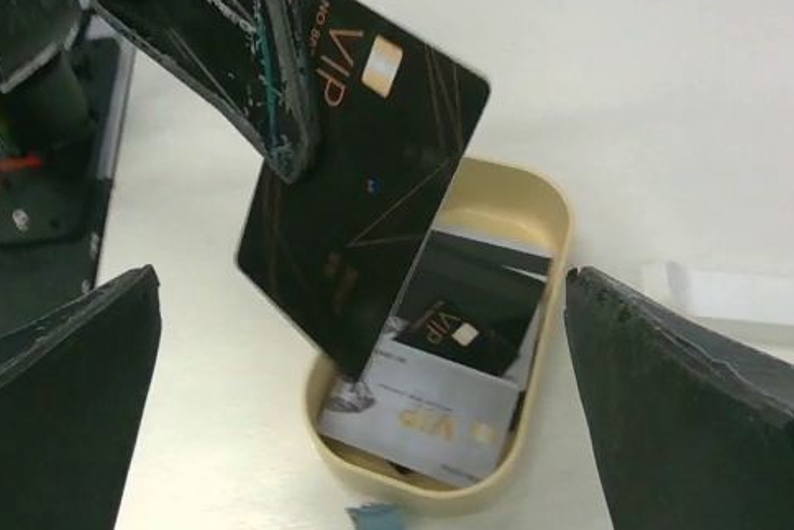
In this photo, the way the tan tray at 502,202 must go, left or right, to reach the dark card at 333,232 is left.
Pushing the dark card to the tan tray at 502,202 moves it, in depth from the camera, farther
